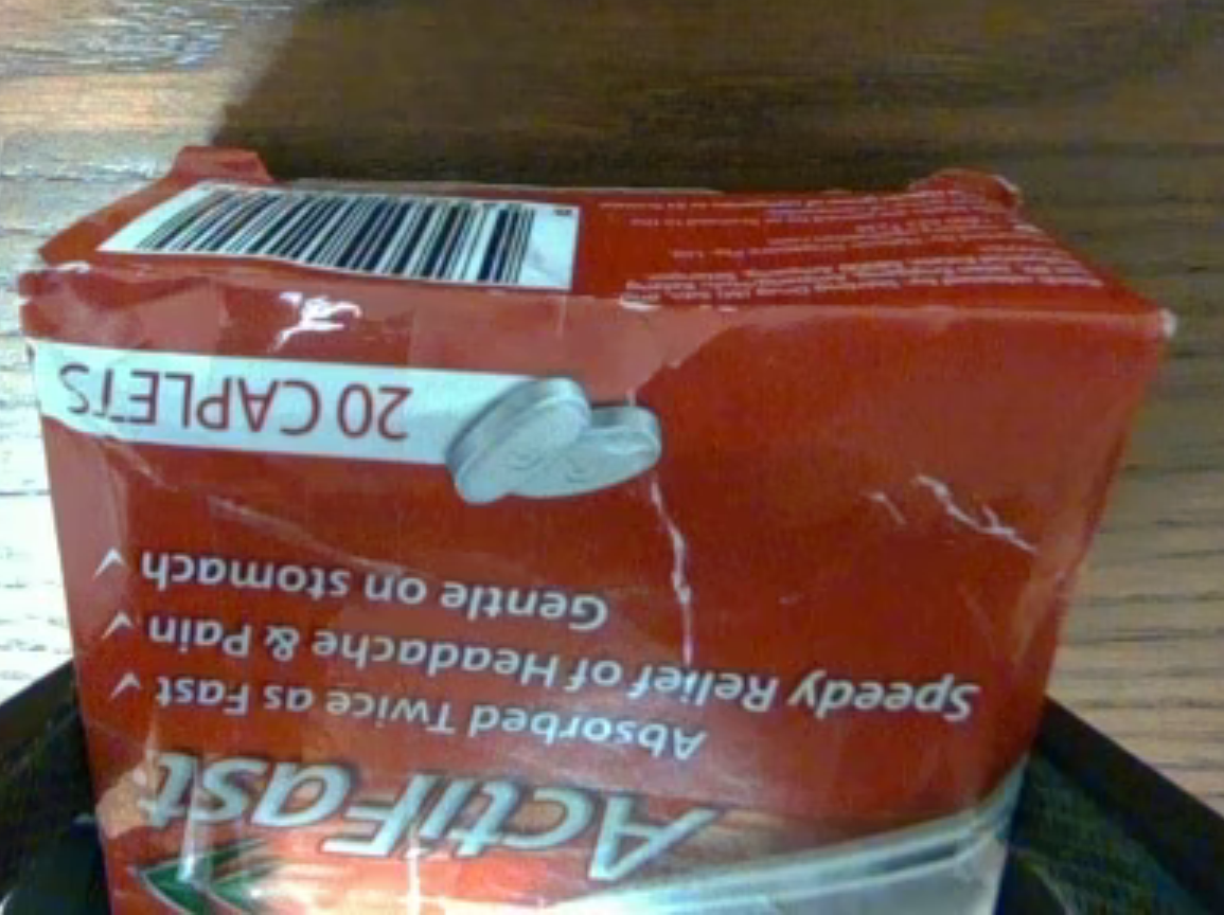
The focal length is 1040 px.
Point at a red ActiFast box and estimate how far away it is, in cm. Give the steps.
Position in the image: (580, 487)
Edge pixels: (58, 530), (1092, 530)
Apparent span = 1092 - 58 = 1034 px
Actual span ≈ 6.5 cm
Depth = focal length × actual span / apparent span = 1040 × 6.5 / 1034 = 6.5 cm
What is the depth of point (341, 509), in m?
0.064
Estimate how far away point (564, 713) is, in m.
0.067
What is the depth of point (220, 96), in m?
0.092
